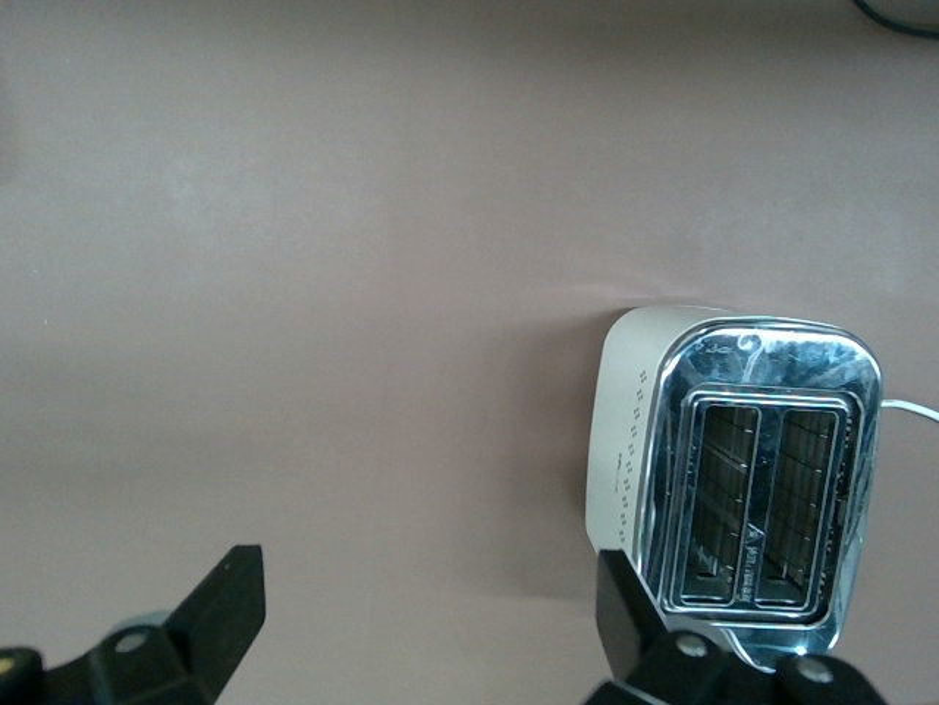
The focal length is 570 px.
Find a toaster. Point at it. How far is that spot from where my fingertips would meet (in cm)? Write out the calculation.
Where the fingertips would meet: at (435, 561), depth ≈ 16.4 cm
Toaster: at (735, 425), depth ≈ 38.2 cm
Ahead = object depth - fingertip depth = 38.2 - 16.4 = 21.8 cm
Right of the fingertips ≈ 18.8 cm
Down from the fingertips ≈ -1.2 cm
Total distance = sqrt(ahead^2 + right^2 + down^2) = sqrt(21.8^2 + 18.8^2 + (-1.2)^2) = 28.8 cm
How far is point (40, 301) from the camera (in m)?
0.53
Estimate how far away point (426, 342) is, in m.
0.54
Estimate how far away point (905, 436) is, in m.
0.56
